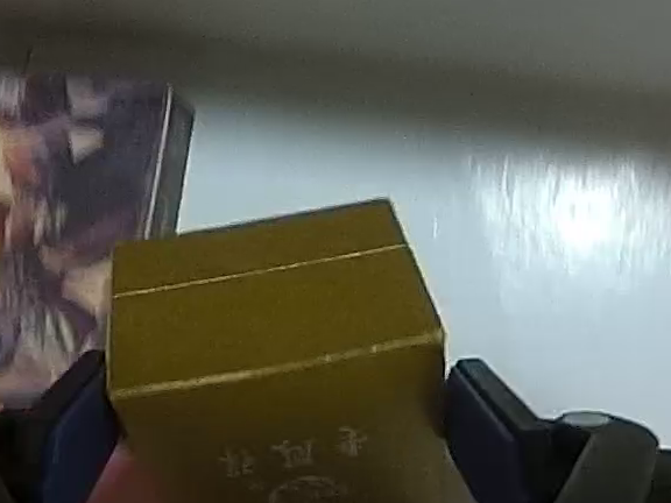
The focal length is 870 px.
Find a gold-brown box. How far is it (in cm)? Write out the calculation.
Location: (273, 352)
Edges: (117, 412), (443, 357)
Apparent size = √((443 - 117)² + (412 - 357)²) = 331 px
Real size ≈ 4.8 cm
Distance from the camera = focal length · real size / apparent size = 870 · 4.8 / 331 = 12.6 cm
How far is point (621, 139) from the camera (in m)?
0.196
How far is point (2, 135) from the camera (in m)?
0.206
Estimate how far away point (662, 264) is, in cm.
18.8
